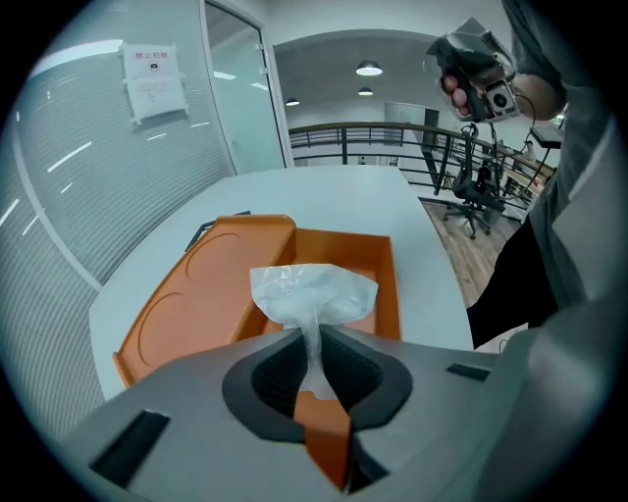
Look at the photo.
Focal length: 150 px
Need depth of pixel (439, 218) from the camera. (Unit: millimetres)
approx. 1595 mm
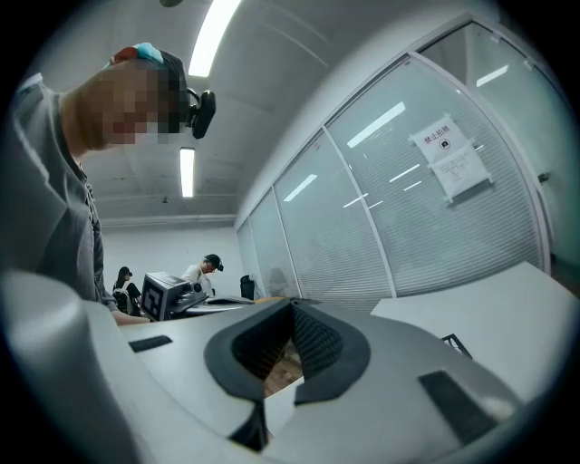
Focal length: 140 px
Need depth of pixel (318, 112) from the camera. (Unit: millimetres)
approx. 1210 mm
